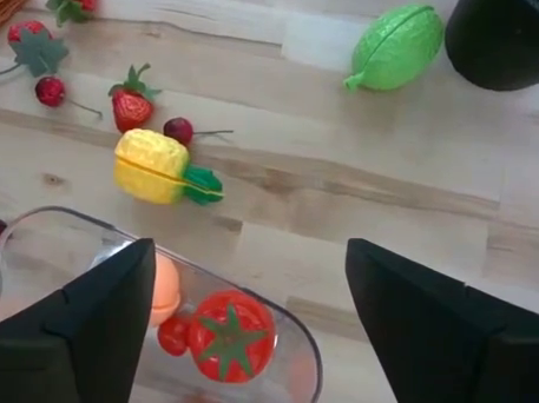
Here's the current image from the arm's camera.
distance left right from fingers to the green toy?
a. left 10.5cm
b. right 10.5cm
b.
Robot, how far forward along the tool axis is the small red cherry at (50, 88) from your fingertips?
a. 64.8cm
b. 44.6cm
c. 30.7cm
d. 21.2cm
d.
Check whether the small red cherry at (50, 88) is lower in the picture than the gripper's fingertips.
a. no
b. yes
a.
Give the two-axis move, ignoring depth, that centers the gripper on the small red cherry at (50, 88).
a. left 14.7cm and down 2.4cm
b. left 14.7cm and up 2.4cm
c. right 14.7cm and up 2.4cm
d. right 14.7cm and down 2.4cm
b.
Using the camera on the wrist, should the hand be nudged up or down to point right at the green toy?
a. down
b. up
b.
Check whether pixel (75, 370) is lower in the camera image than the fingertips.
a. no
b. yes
b.
